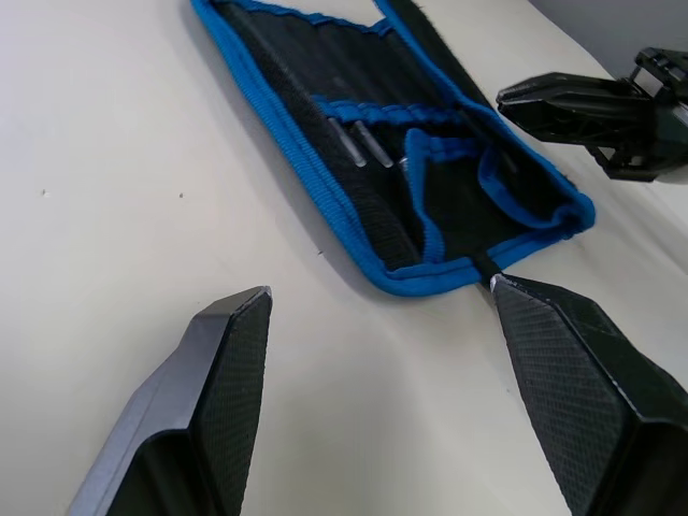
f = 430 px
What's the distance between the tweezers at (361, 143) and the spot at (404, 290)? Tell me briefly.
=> That's roughly 2.8 inches.
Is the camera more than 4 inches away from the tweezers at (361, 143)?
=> Yes.
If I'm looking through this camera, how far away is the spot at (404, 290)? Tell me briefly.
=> 5.5 inches from the camera.
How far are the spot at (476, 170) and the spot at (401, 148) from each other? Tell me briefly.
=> Roughly 1.9 inches in a straight line.
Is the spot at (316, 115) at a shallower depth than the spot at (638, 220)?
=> Yes.
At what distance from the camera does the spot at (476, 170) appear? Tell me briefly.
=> 8.4 inches from the camera.
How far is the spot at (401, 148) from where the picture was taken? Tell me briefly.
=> 7.4 inches or so.
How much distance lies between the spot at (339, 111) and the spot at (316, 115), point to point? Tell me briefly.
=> roughly 1.0 inches
